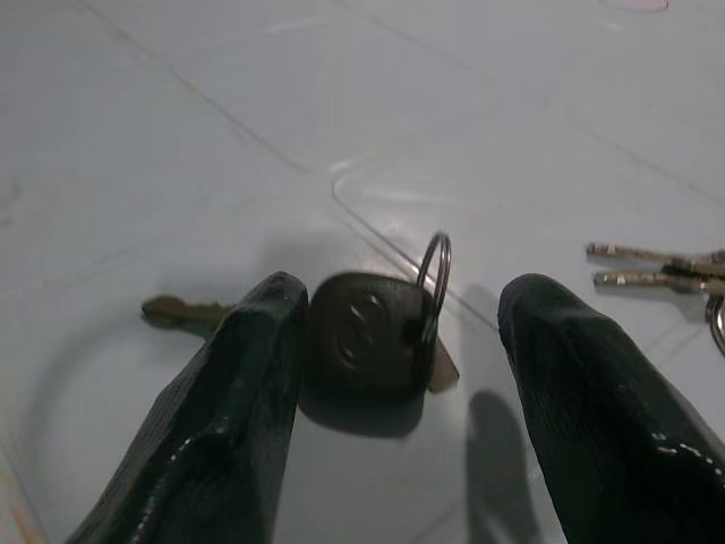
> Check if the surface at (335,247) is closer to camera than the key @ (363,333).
no
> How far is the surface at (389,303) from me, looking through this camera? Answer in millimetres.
111 mm
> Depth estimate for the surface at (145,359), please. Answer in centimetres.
11.5 cm
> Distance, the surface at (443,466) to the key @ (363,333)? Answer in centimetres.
3.4 cm
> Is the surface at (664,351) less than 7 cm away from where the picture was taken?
no
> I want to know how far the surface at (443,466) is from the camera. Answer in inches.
4.1 in
